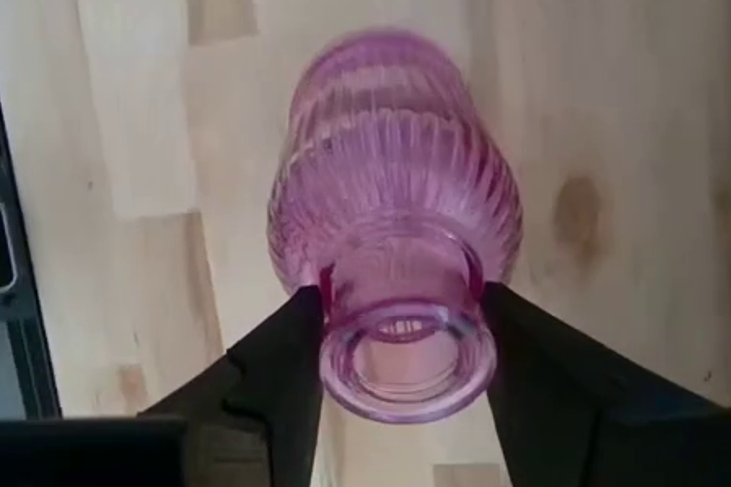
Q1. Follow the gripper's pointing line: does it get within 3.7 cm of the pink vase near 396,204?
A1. Yes.

